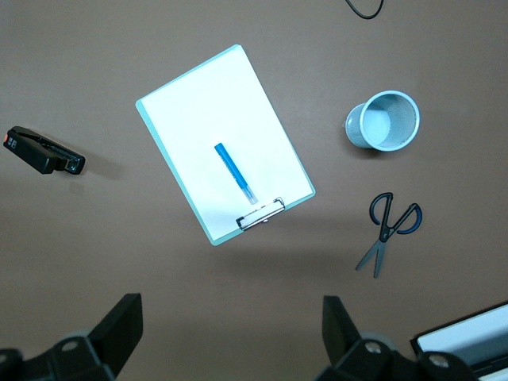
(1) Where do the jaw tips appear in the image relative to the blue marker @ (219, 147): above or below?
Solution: Below.
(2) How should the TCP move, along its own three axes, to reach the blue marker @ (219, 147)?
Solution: 2.0 in to the left, then 3.7 in up, then 16.1 in forward.
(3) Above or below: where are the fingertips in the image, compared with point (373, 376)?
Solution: Above.
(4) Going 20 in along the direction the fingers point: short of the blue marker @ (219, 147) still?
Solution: No.
